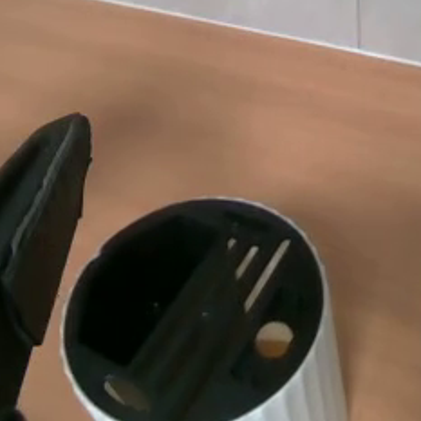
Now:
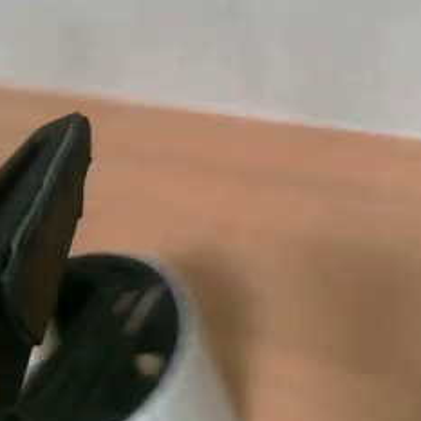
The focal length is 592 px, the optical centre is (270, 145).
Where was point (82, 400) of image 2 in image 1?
[205, 368]
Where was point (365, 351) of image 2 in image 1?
out of view
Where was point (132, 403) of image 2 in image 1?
[263, 380]
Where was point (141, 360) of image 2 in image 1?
[270, 329]
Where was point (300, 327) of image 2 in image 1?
[408, 290]
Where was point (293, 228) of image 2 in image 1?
[401, 179]
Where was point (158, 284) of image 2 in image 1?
[285, 240]
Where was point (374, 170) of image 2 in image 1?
out of view
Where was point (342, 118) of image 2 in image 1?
out of view
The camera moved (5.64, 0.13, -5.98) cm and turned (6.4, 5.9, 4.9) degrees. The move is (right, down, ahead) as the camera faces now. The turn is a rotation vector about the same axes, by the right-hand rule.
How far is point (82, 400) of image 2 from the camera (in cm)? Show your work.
Match in image 1: (205, 368)
Lens distortion: small
Without the rotation = (205, 368) rotated by (-6.4, -5.9, -4.9) degrees = (161, 459)
Shift in x = 161 - 82 = 79 px
Pixels from centre = 161 - 270 = -109 px
Depth = (focal length · move right - pixels from centre · move ahead) / shift = (592 · 5.64 - (-109) · (-5.98)) / 79 = (3338.88 - 651.82) / 79 = 2687.06 / 79 = 34.0 cm
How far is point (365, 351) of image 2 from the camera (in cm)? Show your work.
Match in image 1: out of view, so can't triangulate
Depth by eye ≈ 58.6 cm
